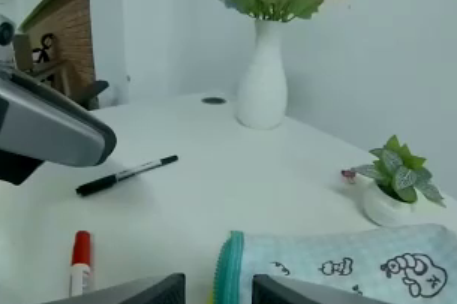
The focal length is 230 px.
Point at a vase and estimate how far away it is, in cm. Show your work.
Position in the image: (262, 90)
Opposite edges: (244, 74), (283, 74)
Size in pixels = 283 - 244 = 39 px
Physical size ~ 7.2 cm
Distance = focal length * physical size / size in pixels = 230 * 7.2 / 39 = 42.5 cm
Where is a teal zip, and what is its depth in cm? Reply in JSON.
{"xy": [222, 298], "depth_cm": 13.2}
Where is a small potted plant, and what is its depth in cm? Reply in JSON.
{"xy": [399, 172], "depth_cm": 19.2}
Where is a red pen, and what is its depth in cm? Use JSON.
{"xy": [80, 285], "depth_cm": 14.2}
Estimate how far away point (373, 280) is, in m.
0.121
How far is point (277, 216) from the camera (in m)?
0.238
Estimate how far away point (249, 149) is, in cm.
36.8
